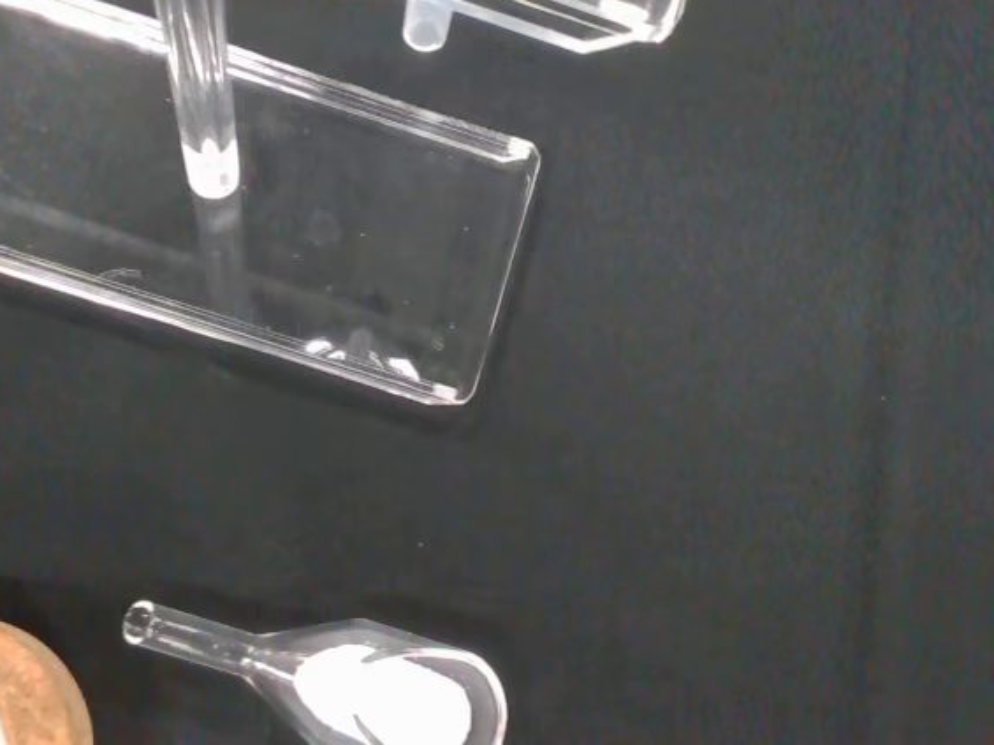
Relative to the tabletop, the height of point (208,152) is 3 cm.
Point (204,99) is 6 cm above the tabletop.
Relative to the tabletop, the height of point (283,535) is 0 cm.
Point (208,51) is 8 cm above the tabletop.
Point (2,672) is 3 cm above the tabletop.
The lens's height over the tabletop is 32 cm.
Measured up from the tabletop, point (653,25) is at 18 cm.
